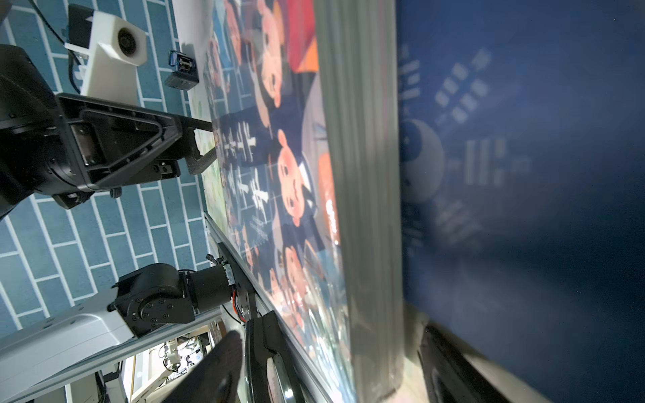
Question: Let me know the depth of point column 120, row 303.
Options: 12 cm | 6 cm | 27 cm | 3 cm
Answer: 27 cm

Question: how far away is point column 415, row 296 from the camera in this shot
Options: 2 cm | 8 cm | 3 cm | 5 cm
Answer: 8 cm

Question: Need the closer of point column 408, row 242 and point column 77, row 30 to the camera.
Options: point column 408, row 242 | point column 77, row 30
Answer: point column 408, row 242

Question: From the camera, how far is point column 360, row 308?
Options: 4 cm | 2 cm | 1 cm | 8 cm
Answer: 8 cm

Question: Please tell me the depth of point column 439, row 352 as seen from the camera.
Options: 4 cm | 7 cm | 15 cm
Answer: 7 cm

